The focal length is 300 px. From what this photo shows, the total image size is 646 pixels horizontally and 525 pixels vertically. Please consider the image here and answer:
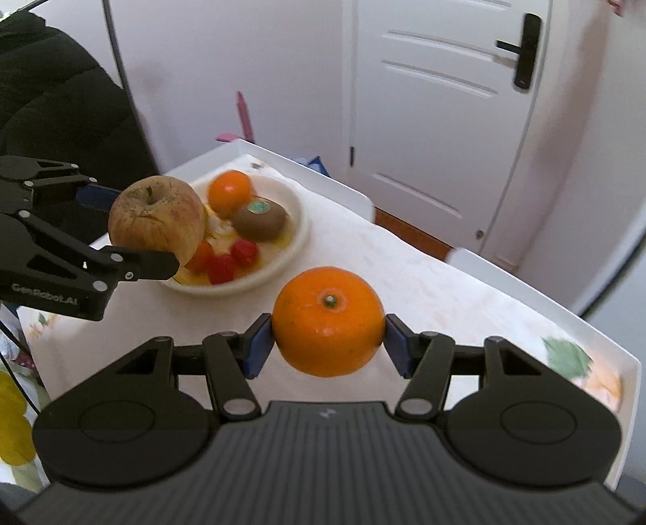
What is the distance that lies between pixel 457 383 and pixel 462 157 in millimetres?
1066

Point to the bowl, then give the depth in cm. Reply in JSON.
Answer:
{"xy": [299, 226], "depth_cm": 32.8}

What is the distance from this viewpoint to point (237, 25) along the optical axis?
0.724 meters

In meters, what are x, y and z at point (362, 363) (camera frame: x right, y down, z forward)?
(0.016, 0.049, 0.124)

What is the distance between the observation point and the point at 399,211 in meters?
1.480

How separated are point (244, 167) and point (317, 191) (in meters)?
0.138

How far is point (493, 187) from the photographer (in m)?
1.040

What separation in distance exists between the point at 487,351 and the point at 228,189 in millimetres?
329

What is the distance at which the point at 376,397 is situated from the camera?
0.729 feet

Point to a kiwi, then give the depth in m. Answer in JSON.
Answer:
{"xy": [261, 220], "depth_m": 0.319}

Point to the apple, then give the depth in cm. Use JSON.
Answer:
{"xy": [158, 218], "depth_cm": 16.2}

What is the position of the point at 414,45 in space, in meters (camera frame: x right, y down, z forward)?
(0.332, -0.776, 0.912)

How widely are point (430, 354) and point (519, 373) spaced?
0.029 meters

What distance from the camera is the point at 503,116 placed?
2.783 ft

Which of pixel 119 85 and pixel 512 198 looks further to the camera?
pixel 512 198

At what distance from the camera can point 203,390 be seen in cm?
22.3

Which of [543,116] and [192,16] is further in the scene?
[543,116]

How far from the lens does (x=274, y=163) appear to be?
43.4 cm

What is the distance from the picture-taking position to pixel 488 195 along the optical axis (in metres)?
1.080

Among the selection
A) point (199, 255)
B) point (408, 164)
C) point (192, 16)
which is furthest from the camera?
point (408, 164)
